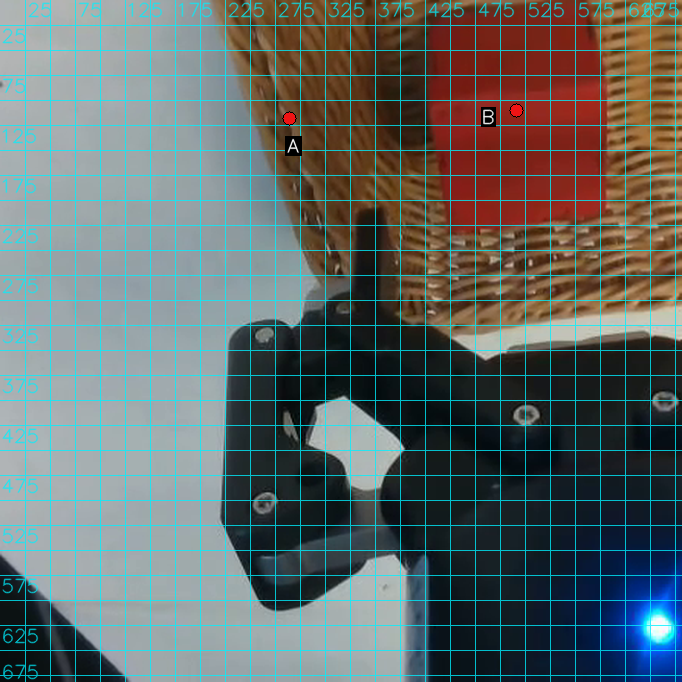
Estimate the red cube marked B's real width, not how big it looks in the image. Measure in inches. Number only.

2.0

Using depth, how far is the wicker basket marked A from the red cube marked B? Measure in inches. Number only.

2.5

